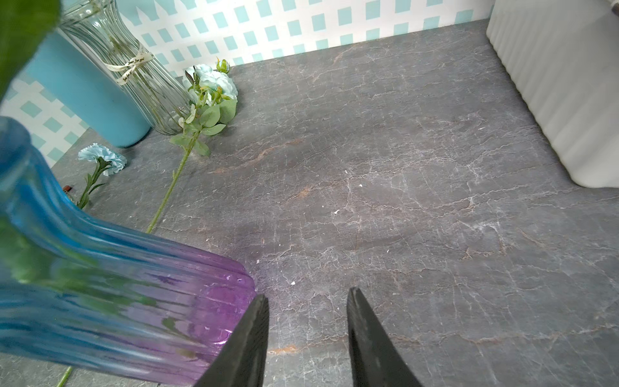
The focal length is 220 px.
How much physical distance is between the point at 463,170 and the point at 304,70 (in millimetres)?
373

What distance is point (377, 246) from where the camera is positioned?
9.62 inches

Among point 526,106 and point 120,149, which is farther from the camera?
point 120,149

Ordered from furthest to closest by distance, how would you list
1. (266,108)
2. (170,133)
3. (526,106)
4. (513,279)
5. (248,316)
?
1. (170,133)
2. (266,108)
3. (526,106)
4. (513,279)
5. (248,316)

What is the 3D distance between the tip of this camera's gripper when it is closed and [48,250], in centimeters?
11.7

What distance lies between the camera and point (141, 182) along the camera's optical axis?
1.376 feet

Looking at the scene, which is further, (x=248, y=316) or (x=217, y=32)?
(x=217, y=32)

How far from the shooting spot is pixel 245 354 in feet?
0.21

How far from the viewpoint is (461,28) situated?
0.43 meters

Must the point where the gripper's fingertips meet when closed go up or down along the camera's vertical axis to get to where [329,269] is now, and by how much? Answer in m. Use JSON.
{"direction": "down", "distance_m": 0.036}

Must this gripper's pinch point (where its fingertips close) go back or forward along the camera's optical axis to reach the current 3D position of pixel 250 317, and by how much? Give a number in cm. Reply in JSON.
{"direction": "back", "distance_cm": 1.8}

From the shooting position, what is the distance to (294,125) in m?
0.40

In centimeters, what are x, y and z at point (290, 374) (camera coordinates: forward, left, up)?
(20.3, 1.3, -16.3)

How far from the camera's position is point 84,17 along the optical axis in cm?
31.8

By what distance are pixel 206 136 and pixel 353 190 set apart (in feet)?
1.07

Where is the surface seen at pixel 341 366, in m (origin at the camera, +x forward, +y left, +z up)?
(0.197, -0.034, -0.151)

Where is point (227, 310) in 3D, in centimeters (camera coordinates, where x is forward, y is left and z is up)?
(19.0, 6.8, -10.0)

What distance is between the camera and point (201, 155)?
0.42 meters

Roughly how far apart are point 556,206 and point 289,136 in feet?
1.12

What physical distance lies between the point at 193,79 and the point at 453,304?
553 millimetres

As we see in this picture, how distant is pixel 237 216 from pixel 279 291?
12.2 cm

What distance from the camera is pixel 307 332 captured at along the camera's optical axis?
8.55 inches

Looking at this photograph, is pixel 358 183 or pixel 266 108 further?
pixel 266 108

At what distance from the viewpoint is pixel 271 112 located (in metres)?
0.44

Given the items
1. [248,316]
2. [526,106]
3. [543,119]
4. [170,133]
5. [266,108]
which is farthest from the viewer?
[170,133]

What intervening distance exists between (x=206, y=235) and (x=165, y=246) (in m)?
0.17

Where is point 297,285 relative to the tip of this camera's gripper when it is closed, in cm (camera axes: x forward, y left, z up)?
(14.9, 0.8, -5.2)
